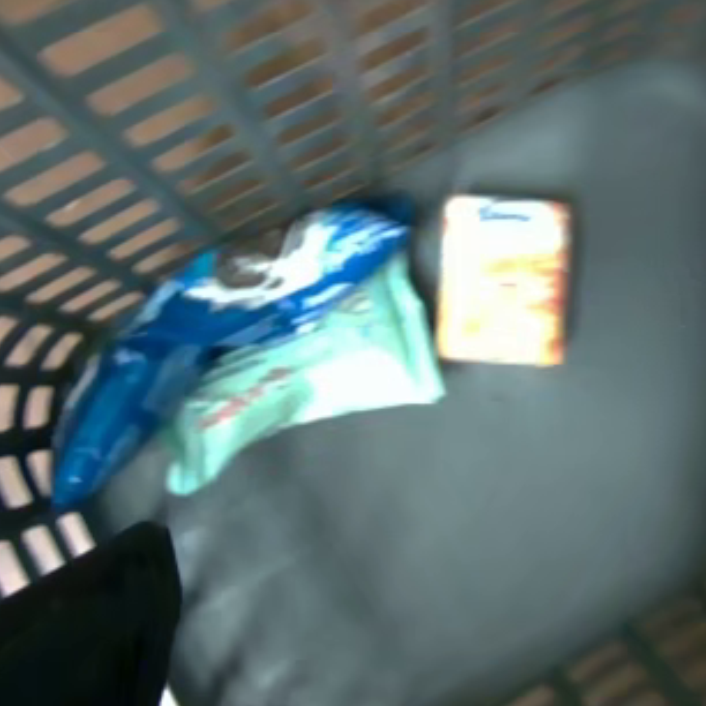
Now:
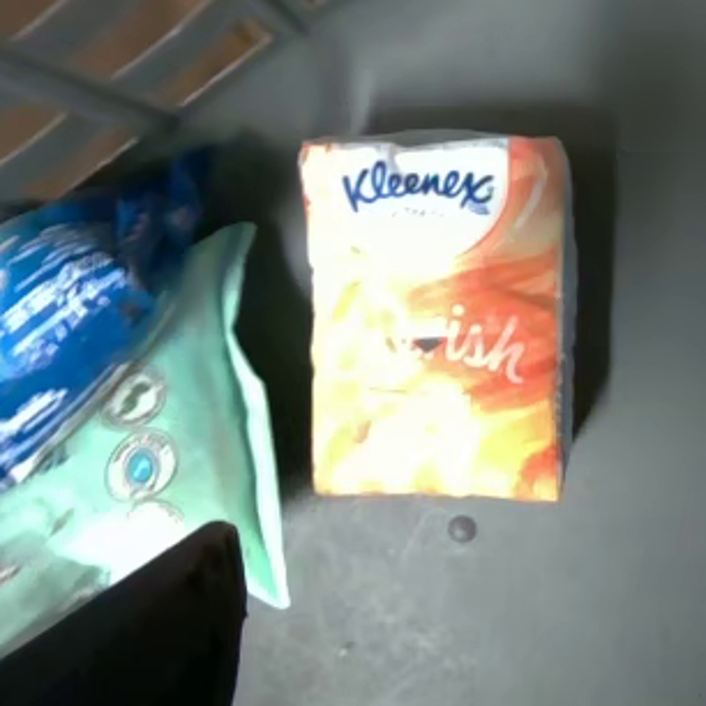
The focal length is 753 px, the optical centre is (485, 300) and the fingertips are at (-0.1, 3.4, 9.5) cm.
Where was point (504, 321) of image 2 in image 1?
[542, 278]
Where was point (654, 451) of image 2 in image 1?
[600, 354]
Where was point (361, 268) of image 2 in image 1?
[480, 249]
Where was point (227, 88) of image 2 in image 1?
[405, 170]
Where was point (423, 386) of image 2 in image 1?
[507, 303]
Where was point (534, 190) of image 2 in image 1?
[559, 224]
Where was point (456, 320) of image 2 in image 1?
[520, 276]
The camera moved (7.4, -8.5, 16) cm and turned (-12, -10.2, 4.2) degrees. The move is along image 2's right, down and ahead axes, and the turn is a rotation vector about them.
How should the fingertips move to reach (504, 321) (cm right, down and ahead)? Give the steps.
Same point in image 1: (542, 278)
Lens distortion: small
With the camera's turn undone = (542, 278) rotated by (12, 10.2, -4.2) degrees = (676, 104)
Disparity in y = 104 - 321 = -217 px
Pixels from centre = 104 - 300 = -196 px
Depth = (focal length × move down - pixels from centre × move ahead) / disparity = (753 × (-8.5) - (-196) × 16) / (-217) = (-6400.5 - (-3136)) / (-217) = -3264.5 / (-217) = 15.0 cm
Right of the camera = (x - centre x) × depth / focal length = (504 - 485) × 15.0 / 753 = 0.4 cm
Down from the camera = (y - centre y) × depth / focal length = (321 - 300) × 15.0 / 753 = 0.4 cm
From the fingertips = (right, down, depth) - fingertips = (0.4, 0.4, 15.0) - (-0.1, 3.4, 9.5) = (0.5, -3.0, 5.5) cm
If I closed now, would that point be between the fingertips? no
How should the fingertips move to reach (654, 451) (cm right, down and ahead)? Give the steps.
Same point in image 1: (600, 354)
Lens distortion: small
With the camera's turn undone = (600, 354) rotated by (12, 10.2, -4.2) degrees = (742, 180)
Disparity in y = 180 - 451 = -271 px
Pixels from centre = 180 - 300 = -120 px
Depth = (focal length × move down - pixels from centre × move ahead) / disparity = (753 × (-8.5) - (-120) × 16) / (-271) = (-6400.5 - (-1920)) / (-271) = -4480.5 / (-271) = 16.5 cm
Right of the camera = (x - centre x) × depth / focal length = (654 - 485) × 16.5 / 753 = 3.7 cm
Down from the camera = (y - centre y) × depth / focal length = (451 - 300) × 16.5 / 753 = 3.3 cm
From the fingertips = (right, down, depth) - fingertips = (3.7, 3.3, 16.5) - (-0.1, 3.4, 9.5) = (3.8, -0.1, 7.0) cm
If I closed now, would that point be between the fingertips? no
